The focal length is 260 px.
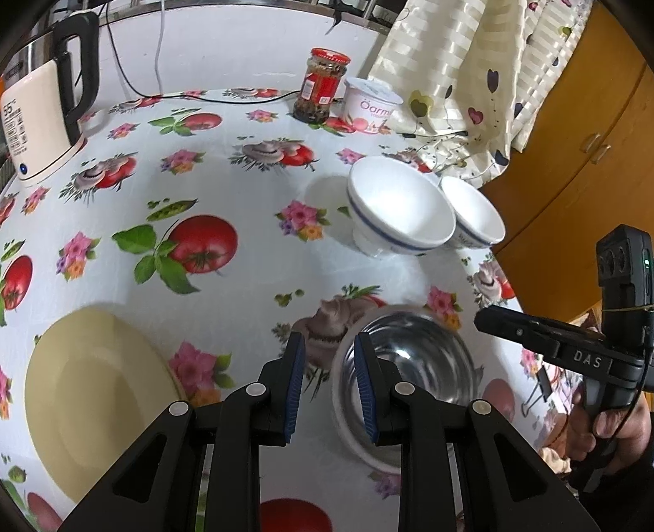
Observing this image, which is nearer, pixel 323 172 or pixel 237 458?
pixel 237 458

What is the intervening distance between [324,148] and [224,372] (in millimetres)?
330

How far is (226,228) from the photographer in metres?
0.230

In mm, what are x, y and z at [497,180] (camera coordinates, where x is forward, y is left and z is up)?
(828, -687, 353)

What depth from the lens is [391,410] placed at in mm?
70

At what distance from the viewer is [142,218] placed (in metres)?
0.206

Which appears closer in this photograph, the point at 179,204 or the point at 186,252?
the point at 186,252

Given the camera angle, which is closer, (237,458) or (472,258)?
(237,458)

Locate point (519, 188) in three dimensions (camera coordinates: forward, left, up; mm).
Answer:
(748, -738, 303)

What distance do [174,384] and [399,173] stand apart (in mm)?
274

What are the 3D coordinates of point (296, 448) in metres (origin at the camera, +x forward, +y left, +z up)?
(0.147, 0.022, -0.129)

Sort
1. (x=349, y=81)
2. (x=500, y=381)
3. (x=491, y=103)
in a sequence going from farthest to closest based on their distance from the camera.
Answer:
(x=491, y=103), (x=349, y=81), (x=500, y=381)

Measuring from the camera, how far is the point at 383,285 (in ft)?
0.815

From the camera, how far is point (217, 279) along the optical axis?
0.200 metres

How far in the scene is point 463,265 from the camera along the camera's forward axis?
0.307 meters

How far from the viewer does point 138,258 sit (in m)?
0.185

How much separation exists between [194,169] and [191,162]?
17 mm

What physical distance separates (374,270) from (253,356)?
0.143 meters

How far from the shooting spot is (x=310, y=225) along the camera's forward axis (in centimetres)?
26.3

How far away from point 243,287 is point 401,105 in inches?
24.03

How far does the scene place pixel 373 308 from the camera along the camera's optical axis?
231 mm

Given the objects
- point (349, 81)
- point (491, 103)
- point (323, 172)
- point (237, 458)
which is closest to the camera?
point (237, 458)

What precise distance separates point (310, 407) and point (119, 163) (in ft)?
1.178
